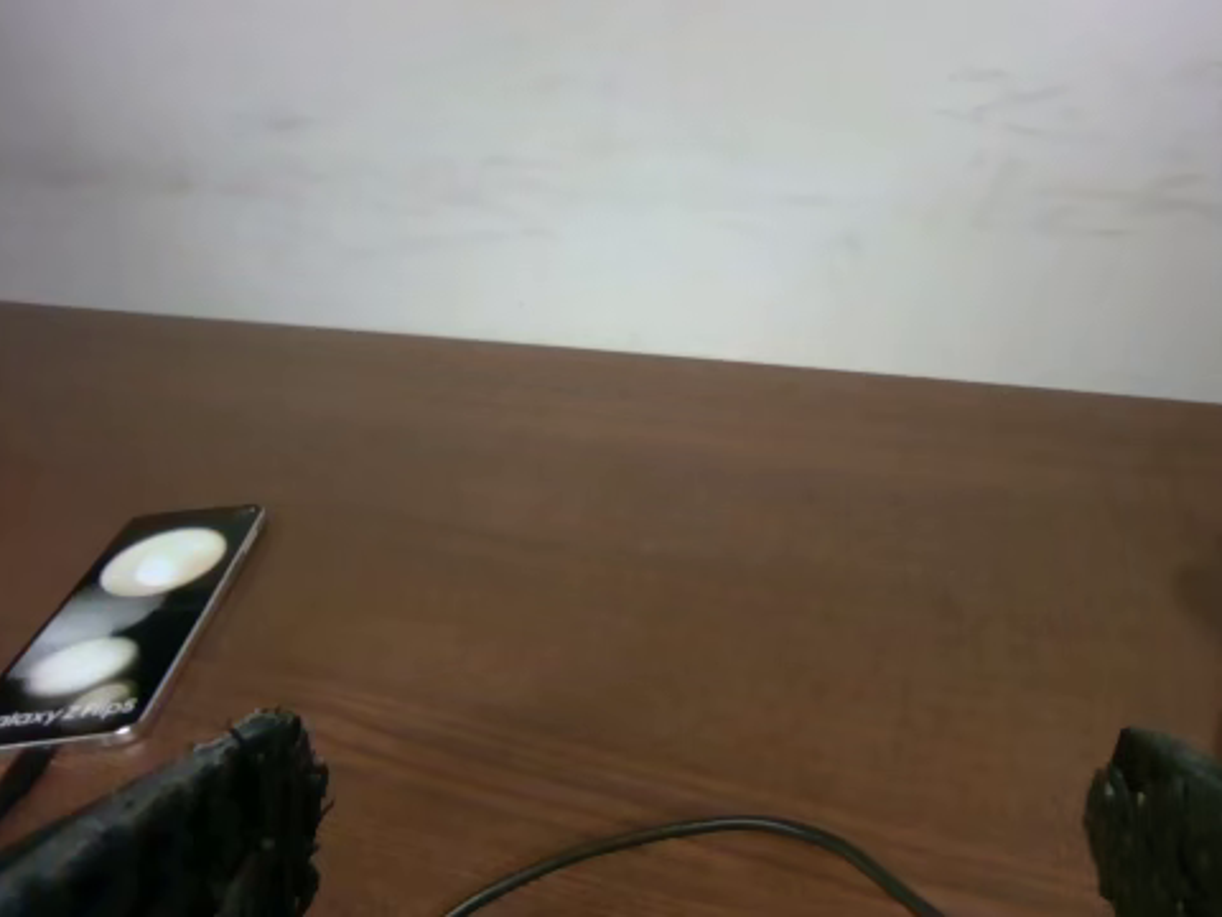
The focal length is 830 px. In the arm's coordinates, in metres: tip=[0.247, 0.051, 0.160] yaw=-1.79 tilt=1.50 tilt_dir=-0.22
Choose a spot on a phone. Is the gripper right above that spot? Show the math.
Phone: pixel (75, 691)
Going straight down, the gripper lands: below the image
Gap right in the image ≈ -0.270 m
Gap up in the image ≈ 0.181 m
Image right, in the arm's axes = (cos(yaw), sin(yaw)) = (cos(-1.79), sin(-1.79)) = (-0.217, -0.976)
Image up, in the arm's axes = (-sin(yaw), cos(yaw)) = (0.976, -0.217)
Move = gap right × image right + gap up × image up = -0.270 × (-0.217, -0.976) + 0.181 × (0.976, -0.217) = (0.235, 0.224) m
New position = tip + move = (0.247, 0.051) + (0.235, 0.224) = (0.482, 0.275) m
Length of the move = √(0.235² + 0.224²) = 0.325 m
Lined up (within 0.02 m)? 0.325 ≥ 0.02, so no
